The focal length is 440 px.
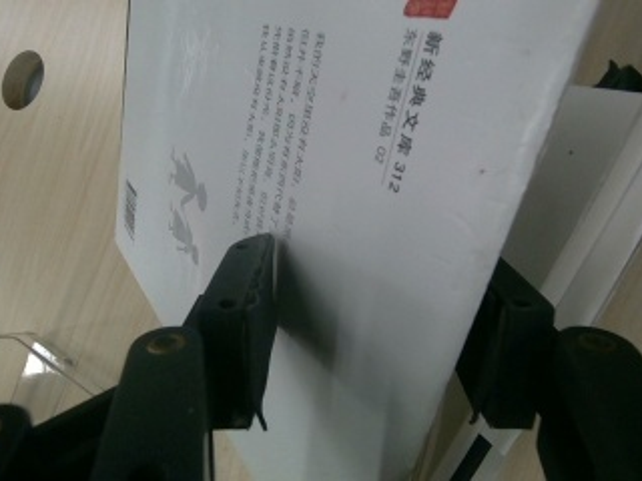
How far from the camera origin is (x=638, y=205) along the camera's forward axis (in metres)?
0.12

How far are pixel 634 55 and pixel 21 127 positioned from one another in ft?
1.33

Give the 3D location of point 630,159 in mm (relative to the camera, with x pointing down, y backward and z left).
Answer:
(-22, -117, -83)

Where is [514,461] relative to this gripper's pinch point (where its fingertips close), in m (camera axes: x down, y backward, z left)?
(0.090, -0.077, -0.077)

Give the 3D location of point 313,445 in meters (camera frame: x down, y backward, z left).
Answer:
(0.048, -0.102, 0.002)

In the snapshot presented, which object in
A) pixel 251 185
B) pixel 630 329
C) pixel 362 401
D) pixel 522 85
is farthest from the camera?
pixel 630 329

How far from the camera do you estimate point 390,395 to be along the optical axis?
8.3 centimetres

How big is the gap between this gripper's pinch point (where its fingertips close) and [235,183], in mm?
43

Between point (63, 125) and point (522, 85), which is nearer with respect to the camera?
point (522, 85)

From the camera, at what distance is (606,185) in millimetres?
121

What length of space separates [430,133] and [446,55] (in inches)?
0.48

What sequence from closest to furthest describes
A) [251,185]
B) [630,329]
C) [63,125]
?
1. [251,185]
2. [630,329]
3. [63,125]

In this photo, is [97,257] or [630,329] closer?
[630,329]

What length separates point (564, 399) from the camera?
0.214 feet

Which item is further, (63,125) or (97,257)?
(63,125)

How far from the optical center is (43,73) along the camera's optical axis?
1.127 feet

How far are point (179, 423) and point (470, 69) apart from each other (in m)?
0.06

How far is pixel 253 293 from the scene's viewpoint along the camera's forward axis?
0.08m

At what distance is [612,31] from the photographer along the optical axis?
198 millimetres

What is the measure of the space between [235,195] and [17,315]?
28.2cm

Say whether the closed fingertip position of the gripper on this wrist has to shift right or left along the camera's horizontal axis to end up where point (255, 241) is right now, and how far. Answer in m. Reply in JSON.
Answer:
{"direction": "left", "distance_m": 0.023}

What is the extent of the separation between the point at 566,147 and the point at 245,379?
0.12m

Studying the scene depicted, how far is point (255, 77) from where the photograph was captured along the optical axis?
0.361 ft

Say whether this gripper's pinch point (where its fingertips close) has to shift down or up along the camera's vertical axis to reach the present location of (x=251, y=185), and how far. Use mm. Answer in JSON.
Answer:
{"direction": "up", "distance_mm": 22}

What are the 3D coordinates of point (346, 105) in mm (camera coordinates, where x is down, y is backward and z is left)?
(-27, -85, -5)

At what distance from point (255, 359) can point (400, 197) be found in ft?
0.13

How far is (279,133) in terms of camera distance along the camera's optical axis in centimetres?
10.2
